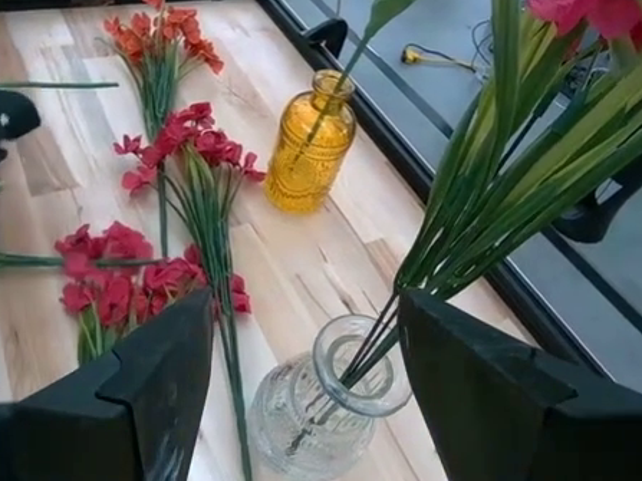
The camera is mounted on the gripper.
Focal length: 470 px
The axial distance from the jaws to the vase @ (306, 162) is 303 millimeters.
